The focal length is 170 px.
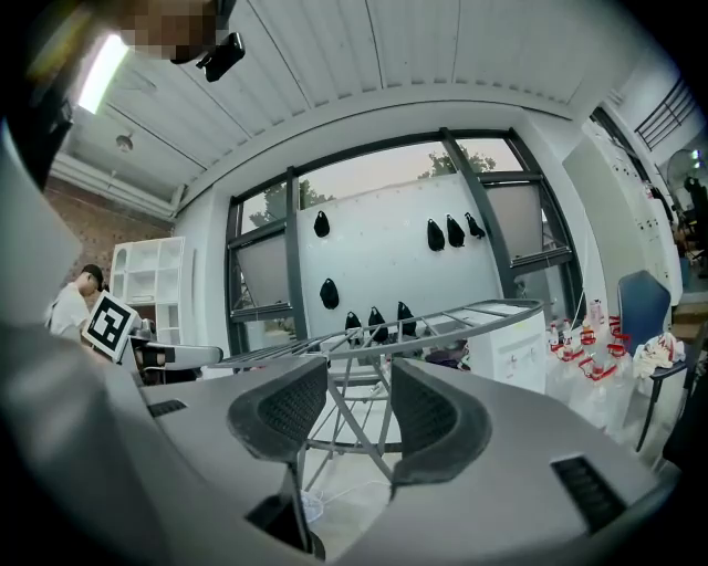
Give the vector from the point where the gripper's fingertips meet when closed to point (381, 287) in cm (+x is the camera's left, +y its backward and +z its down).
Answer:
(-21.1, -120.1, 5.9)

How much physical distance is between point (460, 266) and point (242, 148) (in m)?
2.465

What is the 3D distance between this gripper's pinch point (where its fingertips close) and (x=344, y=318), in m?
1.276

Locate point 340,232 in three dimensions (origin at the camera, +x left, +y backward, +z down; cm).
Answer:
(13.2, -144.8, -36.2)

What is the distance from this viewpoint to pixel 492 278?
1117 mm

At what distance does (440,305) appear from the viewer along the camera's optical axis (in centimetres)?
118.9

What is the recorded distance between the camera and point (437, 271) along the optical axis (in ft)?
4.024

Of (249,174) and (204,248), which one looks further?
(249,174)

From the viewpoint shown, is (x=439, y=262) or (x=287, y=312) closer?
(x=439, y=262)

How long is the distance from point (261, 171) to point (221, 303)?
1.510m

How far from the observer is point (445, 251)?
1.230 metres

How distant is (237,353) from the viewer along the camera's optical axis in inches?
58.46

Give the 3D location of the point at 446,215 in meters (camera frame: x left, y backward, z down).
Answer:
(-0.762, -1.263, -0.492)

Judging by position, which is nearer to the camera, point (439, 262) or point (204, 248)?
point (439, 262)

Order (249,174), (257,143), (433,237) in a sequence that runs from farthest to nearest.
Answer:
(249,174)
(257,143)
(433,237)

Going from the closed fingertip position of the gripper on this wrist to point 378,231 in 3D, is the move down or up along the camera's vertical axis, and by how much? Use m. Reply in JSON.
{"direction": "up", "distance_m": 0.407}

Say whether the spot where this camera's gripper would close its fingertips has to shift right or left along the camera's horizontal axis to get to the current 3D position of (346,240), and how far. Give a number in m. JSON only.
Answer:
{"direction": "left", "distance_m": 0.065}

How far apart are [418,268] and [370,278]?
392 mm

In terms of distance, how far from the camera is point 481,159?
128.0 centimetres

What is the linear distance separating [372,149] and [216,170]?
1.845 m

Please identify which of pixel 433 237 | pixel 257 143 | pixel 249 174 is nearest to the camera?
pixel 433 237

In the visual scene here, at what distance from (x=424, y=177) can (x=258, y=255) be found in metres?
1.860

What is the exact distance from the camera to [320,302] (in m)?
1.405

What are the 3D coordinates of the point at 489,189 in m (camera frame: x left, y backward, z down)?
(-1.221, -1.189, -0.767)

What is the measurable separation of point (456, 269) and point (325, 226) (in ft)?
3.789

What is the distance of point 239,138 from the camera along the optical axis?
1.303 m

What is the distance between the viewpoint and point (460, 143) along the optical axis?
1338 mm
